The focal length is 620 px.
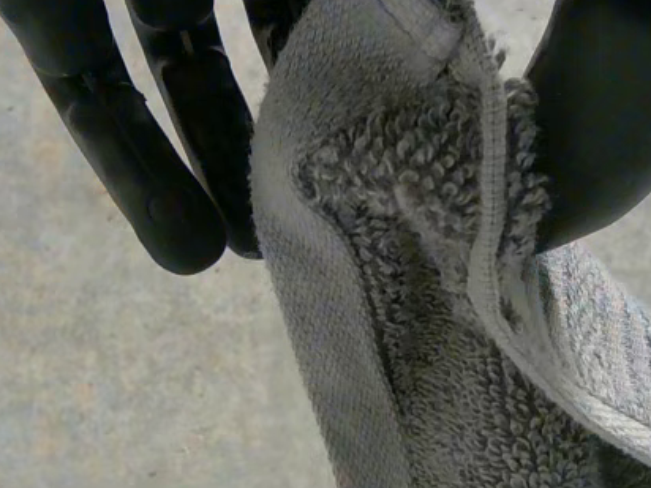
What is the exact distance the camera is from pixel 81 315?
2.126 ft

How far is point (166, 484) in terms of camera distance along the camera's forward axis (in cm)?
67.0

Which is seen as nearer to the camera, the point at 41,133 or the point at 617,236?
the point at 41,133

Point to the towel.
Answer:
(485, 431)

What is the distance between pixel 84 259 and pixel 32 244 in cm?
5.1

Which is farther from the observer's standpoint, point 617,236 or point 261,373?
point 617,236

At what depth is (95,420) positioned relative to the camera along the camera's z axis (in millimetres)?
651

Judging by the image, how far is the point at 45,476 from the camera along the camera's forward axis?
63.6cm

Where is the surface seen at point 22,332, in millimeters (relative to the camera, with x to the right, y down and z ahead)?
(-302, 89, 632)

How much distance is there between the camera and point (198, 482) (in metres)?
0.680

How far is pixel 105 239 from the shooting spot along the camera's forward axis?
2.149ft

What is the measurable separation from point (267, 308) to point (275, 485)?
20.4 centimetres

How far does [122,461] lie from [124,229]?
24.5cm

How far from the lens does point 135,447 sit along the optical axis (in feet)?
2.172

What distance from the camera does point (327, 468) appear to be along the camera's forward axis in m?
0.724

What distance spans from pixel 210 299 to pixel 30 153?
232 mm

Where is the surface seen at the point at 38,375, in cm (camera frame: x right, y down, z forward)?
(-28.9, 13.3, 63.6)
